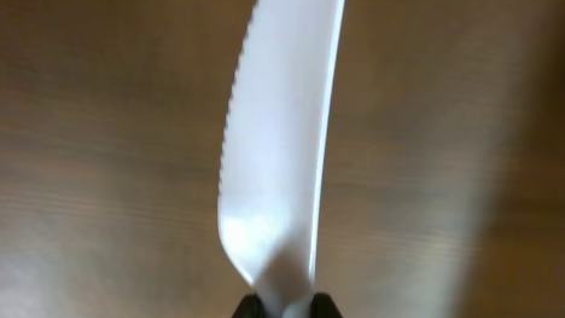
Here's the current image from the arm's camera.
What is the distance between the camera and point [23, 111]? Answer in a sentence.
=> Seen from the camera, point [23, 111] lies at a depth of 141 mm.
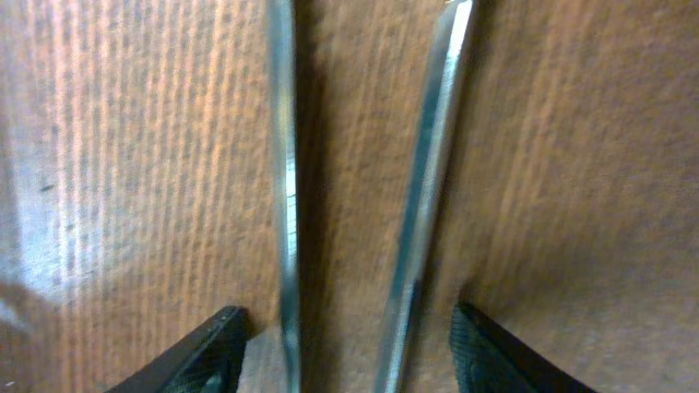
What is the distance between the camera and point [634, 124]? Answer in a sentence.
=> Seen from the camera, point [634, 124] lies at a depth of 83 mm.
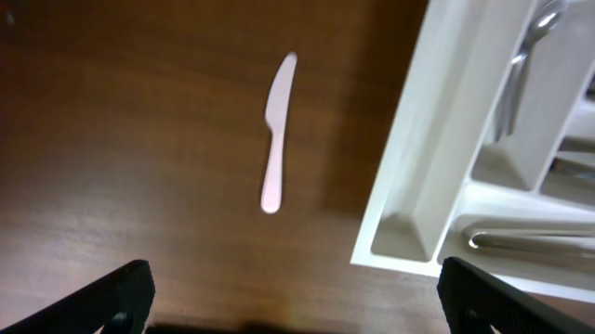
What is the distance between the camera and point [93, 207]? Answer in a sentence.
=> Seen from the camera, point [93, 207] lies at a depth of 338 mm.
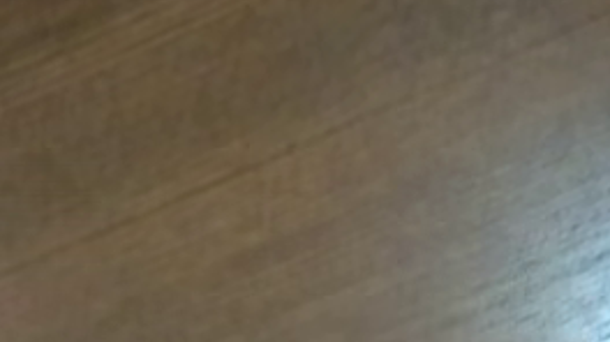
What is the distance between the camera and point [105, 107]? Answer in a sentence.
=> Seen from the camera, point [105, 107] lies at a depth of 239 mm.
